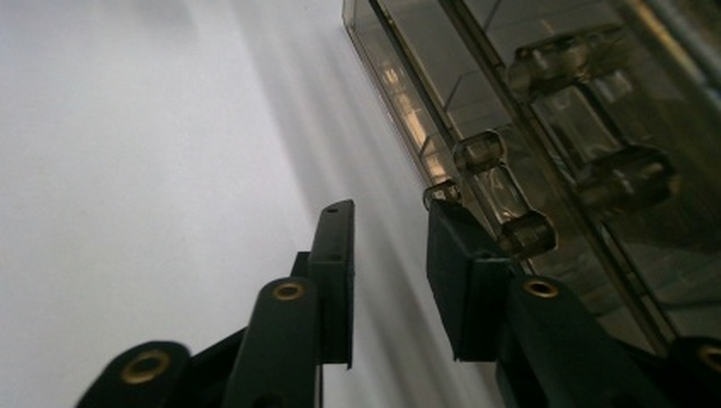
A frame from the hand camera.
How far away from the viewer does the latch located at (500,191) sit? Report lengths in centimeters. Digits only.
9.9
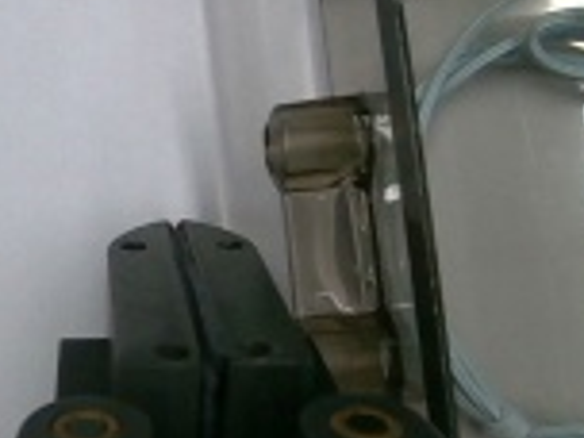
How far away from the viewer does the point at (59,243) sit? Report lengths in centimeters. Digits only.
11.1
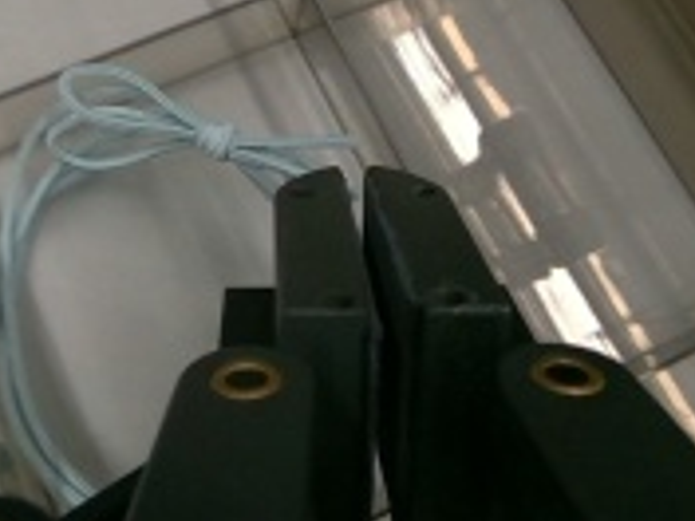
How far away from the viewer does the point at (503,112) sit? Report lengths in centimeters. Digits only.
15.0
